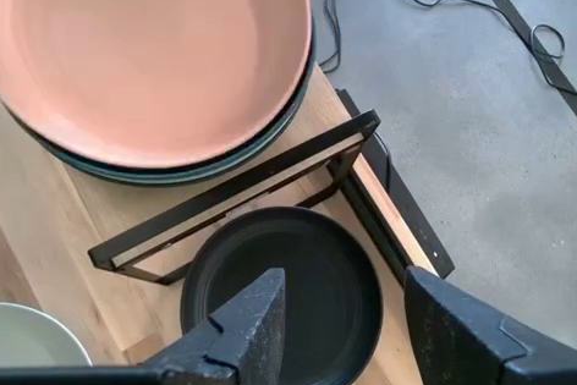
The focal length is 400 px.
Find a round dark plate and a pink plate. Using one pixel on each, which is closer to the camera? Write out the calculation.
Round dark plate: pixel (287, 238), depth ~ 41.6 cm
Pink plate: pixel (149, 80), depth ~ 27.4 cm
Compare the depths: 27.4 < 41.6
Answer: pink plate
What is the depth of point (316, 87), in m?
0.46
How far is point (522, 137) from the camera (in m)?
1.50
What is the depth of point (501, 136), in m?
1.49
